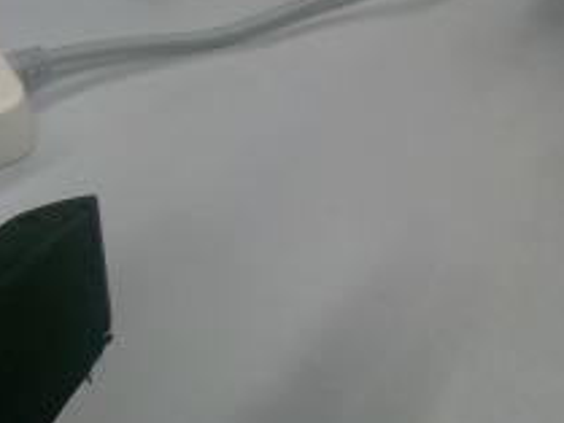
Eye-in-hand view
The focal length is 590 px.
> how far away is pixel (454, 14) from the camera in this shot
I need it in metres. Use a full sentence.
Pixel (454, 14) has a depth from the camera of 0.343 m.
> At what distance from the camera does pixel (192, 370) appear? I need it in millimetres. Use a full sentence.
Along the camera's viewing axis, pixel (192, 370) is 198 mm out.
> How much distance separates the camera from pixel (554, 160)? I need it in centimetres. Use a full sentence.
The depth of pixel (554, 160) is 28.1 cm.
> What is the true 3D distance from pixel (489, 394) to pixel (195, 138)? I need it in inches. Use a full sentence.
Pixel (489, 394) and pixel (195, 138) sit about 6.1 in from each other.
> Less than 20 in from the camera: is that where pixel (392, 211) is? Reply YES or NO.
YES
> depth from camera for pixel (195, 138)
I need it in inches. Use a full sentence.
The distance from the camera to pixel (195, 138) is 10.1 in.
